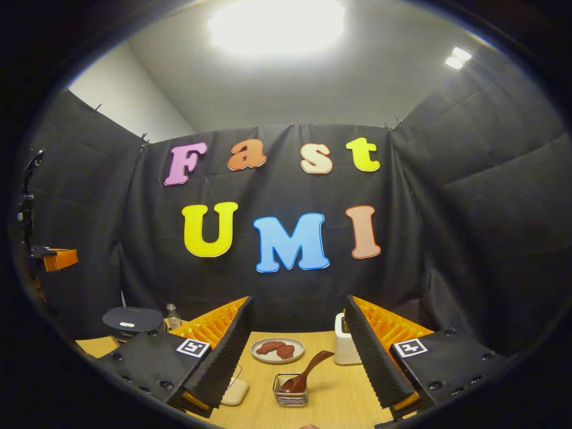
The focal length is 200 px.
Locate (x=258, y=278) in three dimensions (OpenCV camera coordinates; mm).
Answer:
(-139, 360, 900)

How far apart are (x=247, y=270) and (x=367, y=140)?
46.49 inches

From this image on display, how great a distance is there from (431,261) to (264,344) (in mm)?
949

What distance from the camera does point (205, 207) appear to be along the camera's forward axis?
1005 mm

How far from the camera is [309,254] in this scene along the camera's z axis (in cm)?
91.9

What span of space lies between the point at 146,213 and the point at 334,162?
1.274m

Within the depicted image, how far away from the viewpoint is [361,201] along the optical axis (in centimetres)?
99.8

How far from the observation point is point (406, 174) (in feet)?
3.299

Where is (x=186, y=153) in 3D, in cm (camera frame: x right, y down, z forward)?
(-70.0, -48.3, 114.4)

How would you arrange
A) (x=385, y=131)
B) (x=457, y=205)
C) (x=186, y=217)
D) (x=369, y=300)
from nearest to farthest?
(x=457, y=205)
(x=369, y=300)
(x=186, y=217)
(x=385, y=131)

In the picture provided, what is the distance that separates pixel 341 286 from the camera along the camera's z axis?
0.863m

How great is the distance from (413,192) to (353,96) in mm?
1757

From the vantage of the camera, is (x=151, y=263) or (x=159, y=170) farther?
(x=159, y=170)

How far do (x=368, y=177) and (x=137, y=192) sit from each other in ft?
5.146

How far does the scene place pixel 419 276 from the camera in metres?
0.800

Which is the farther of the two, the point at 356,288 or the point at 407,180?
the point at 407,180

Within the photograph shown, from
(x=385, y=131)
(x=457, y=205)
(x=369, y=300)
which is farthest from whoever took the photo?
(x=385, y=131)

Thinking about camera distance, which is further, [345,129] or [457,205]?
[345,129]

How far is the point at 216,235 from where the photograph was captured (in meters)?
0.976

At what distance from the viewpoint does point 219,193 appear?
1049mm

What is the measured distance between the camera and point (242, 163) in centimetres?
110.6

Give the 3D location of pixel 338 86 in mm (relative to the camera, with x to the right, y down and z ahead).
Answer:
(583, -1755, 1741)

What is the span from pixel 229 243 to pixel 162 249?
457mm
